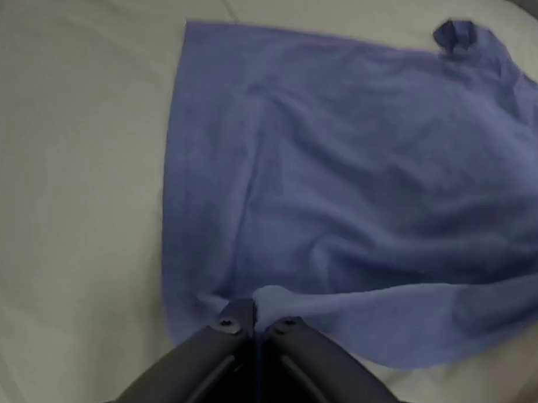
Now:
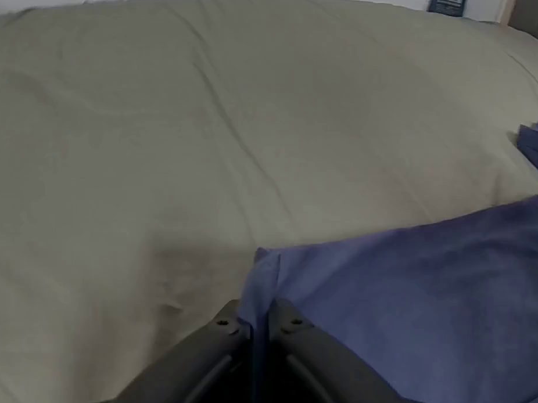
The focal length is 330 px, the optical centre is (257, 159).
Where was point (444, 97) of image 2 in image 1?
[400, 23]
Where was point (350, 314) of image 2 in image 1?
[298, 97]
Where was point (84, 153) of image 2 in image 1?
[146, 27]
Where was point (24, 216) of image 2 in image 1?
[108, 54]
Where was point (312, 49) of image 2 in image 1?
out of view
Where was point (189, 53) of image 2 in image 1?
out of view
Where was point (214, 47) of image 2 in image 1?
out of view
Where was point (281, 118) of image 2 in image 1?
[273, 19]
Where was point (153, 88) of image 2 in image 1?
out of view
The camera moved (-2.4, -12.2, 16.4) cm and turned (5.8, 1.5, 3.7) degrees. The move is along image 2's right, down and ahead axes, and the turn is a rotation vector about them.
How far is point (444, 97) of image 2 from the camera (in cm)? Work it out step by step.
Match in image 1: (400, 23)
Lens distortion: too large to triangulate
Estimated depth: about 40.1 cm
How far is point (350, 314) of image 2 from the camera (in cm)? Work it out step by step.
Match in image 1: (298, 97)
Lens distortion: too large to triangulate
Estimated depth: about 17.4 cm
